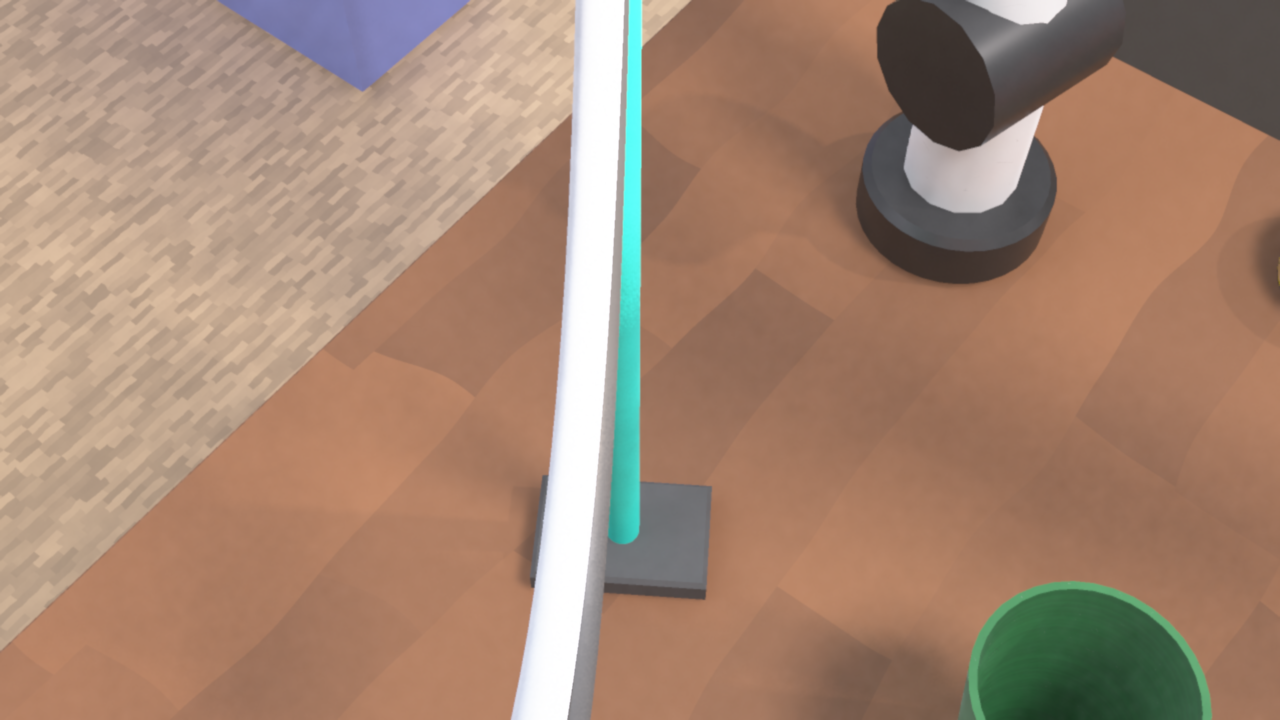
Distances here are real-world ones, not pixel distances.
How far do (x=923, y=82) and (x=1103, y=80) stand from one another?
0.208 m

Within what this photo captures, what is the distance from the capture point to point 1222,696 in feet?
2.054

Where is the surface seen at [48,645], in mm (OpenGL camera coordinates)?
(-254, -122, -637)

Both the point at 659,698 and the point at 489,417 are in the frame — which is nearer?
the point at 659,698

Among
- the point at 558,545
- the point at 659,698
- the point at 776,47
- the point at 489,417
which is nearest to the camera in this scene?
the point at 558,545

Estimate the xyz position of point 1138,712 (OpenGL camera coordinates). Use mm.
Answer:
(185, -131, -552)

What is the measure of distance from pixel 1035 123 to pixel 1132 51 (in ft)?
1.680

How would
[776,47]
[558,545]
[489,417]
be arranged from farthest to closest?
[776,47] > [489,417] > [558,545]

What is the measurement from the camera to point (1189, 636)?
641 millimetres

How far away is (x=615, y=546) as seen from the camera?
64.6 cm

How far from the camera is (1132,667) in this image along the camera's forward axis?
54.6cm

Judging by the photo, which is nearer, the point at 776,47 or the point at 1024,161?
the point at 1024,161

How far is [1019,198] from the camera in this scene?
2.380 feet

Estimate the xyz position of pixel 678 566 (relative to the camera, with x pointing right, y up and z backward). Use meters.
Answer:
(0.017, -0.089, -0.641)

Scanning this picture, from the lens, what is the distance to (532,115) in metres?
1.712

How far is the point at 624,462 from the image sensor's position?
58.5cm

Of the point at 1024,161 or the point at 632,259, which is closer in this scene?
the point at 632,259

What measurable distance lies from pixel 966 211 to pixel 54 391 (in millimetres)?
1097

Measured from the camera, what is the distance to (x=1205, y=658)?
0.635 meters

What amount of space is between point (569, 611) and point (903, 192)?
449 mm

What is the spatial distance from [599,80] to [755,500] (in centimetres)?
36.0

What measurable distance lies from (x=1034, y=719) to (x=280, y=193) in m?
1.228

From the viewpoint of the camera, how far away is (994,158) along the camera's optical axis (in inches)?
27.03
